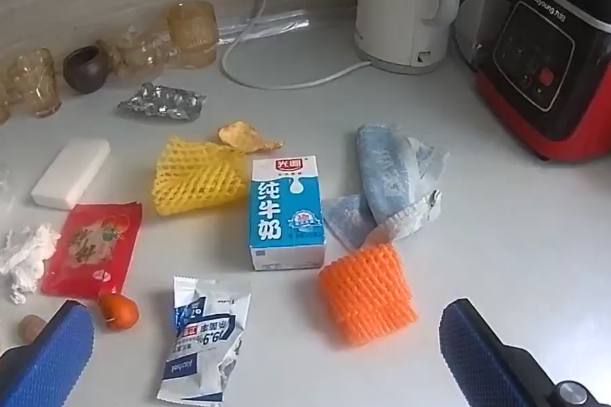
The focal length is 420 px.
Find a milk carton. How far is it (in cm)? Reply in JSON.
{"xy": [287, 213], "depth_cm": 36.8}
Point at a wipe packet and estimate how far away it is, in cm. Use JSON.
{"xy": [211, 308], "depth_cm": 33.2}
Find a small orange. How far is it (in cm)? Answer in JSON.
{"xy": [121, 310], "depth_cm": 33.0}
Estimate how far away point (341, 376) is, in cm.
30.5
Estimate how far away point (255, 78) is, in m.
0.587
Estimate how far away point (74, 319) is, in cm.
10.0
